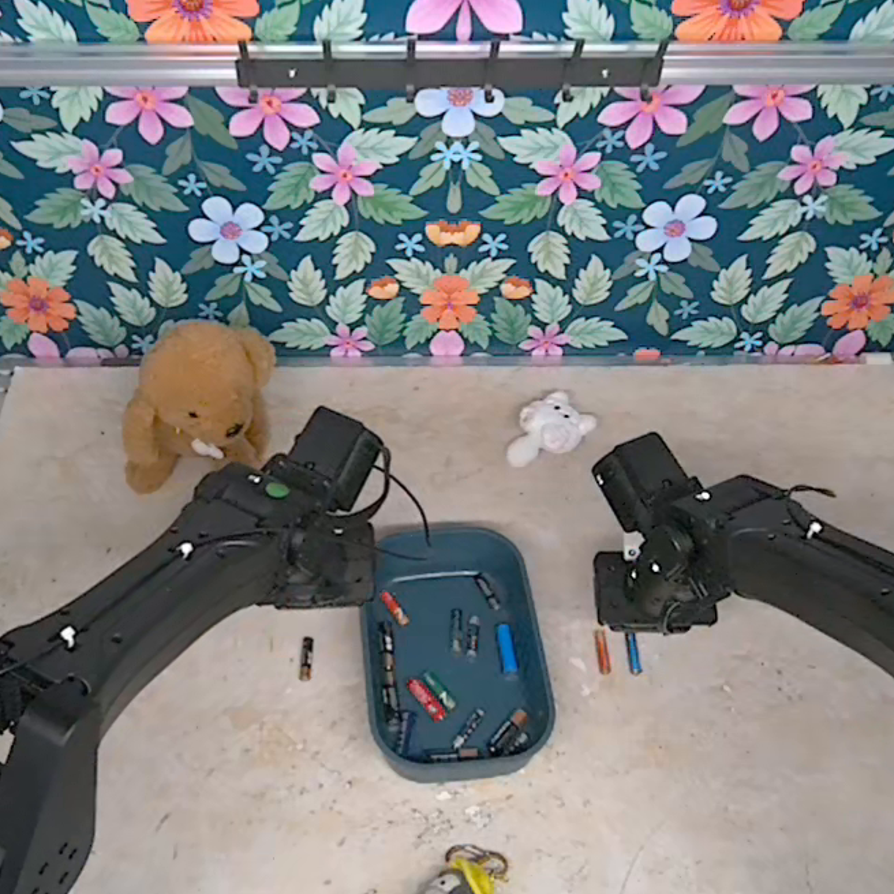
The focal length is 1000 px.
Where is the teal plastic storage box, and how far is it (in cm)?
(457, 635), 98.2 cm
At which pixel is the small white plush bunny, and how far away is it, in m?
(549, 423), 1.120 m
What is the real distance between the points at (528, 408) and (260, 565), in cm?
59.3
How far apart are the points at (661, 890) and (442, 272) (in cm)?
68.8
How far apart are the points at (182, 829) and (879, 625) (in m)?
0.61
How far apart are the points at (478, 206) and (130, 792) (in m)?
0.69
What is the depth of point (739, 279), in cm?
117.7
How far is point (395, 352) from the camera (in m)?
1.26
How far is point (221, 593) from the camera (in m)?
0.60
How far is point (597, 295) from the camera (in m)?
1.20
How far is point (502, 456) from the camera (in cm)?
112.9
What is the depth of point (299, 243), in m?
1.14
